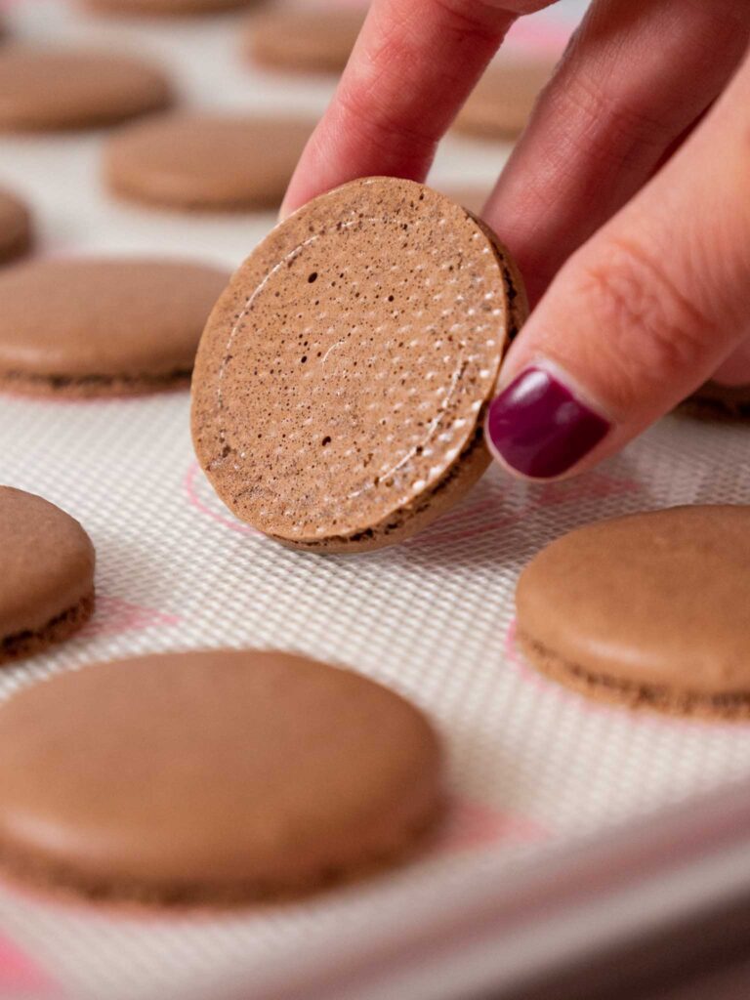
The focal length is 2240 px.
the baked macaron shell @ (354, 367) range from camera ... 10 inches
